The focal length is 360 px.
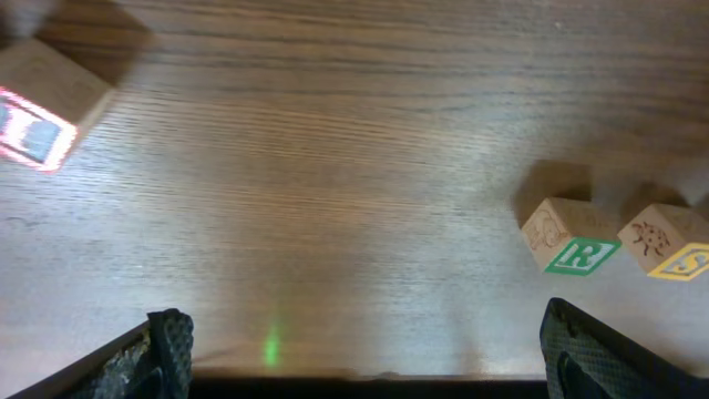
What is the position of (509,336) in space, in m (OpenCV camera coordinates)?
(0.136, 0.120, 0.316)

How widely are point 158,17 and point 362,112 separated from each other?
0.275 feet

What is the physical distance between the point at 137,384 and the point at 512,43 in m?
0.159

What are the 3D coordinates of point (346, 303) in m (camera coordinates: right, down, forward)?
(-0.007, 0.076, 0.265)

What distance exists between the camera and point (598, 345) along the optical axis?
6.8 cm

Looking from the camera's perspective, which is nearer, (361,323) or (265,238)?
(265,238)

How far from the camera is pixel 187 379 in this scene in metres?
0.088

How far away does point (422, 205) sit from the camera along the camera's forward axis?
0.653 feet

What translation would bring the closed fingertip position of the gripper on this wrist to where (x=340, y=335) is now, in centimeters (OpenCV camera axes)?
(-1.1, 7.9, 20.4)

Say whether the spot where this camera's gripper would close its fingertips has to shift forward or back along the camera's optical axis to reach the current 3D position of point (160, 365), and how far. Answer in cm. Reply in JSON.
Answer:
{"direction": "back", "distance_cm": 1.9}

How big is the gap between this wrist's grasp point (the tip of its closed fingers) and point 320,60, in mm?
100

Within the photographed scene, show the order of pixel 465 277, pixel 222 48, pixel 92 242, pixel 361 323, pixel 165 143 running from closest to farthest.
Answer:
pixel 222 48 → pixel 165 143 → pixel 92 242 → pixel 465 277 → pixel 361 323

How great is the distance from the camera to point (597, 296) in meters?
0.277

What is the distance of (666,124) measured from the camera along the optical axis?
0.170 meters

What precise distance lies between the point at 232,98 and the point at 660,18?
17.1 cm

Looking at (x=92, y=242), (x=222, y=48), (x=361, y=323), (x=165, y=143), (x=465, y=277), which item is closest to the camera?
(x=222, y=48)

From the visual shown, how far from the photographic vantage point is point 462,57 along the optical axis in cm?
14.3

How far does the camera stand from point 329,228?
20.8 cm

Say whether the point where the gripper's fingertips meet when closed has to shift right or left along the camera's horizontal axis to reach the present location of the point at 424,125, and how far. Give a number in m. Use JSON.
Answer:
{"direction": "right", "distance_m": 0.033}

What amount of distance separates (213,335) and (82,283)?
0.101 metres

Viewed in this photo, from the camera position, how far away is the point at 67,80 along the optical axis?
12.8 centimetres

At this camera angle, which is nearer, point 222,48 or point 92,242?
point 222,48

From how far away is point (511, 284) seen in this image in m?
0.258

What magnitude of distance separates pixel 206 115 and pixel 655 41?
18.7 centimetres

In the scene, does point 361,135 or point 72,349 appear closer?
point 361,135

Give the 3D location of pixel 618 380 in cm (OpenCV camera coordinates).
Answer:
(4.6, 3.2, 6.2)

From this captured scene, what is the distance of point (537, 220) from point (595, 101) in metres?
0.071
